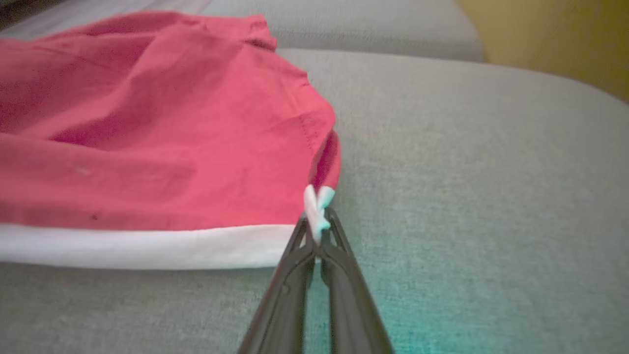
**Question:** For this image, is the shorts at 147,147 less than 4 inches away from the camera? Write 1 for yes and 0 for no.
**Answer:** 0

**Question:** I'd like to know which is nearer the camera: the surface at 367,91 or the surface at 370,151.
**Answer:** the surface at 370,151

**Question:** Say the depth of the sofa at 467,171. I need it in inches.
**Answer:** 5.5 inches

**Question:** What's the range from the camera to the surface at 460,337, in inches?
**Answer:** 3.6 inches

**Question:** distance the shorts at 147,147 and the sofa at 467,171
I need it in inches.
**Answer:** 7.3 inches

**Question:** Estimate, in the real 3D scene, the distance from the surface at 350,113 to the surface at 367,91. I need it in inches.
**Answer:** 1.4 inches

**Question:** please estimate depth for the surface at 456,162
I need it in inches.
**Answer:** 5.7 inches

